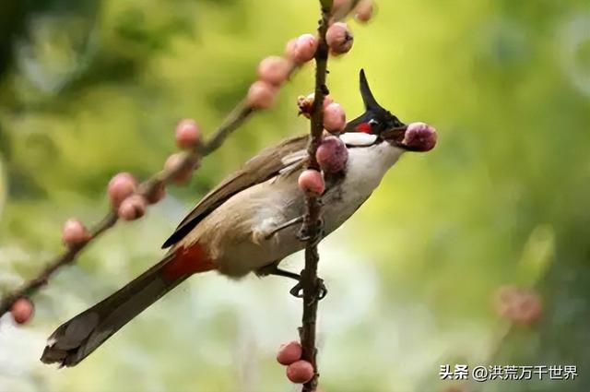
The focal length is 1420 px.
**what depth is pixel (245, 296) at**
71.6 cm

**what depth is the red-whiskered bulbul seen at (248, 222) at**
63.1 cm

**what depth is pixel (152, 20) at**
73.0 cm

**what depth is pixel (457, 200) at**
73.4 cm

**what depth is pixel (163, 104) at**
73.1 cm

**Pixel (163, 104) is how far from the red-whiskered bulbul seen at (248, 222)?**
12.5 cm

